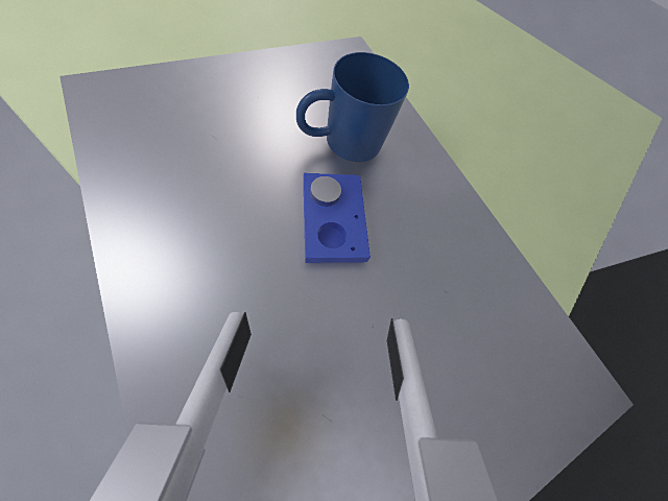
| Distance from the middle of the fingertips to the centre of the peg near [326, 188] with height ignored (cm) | 14.9 |
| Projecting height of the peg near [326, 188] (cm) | 0.9 |
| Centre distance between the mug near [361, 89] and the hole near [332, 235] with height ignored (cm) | 14.8 |
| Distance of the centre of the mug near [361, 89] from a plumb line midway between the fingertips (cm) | 24.9 |
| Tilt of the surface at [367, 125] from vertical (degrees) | 2 |
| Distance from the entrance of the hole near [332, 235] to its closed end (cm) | 1.2 |
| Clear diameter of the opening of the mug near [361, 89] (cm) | 7.5 |
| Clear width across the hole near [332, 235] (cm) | 2.9 |
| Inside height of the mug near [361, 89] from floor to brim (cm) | 7.5 |
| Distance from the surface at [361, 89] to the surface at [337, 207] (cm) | 15.3 |
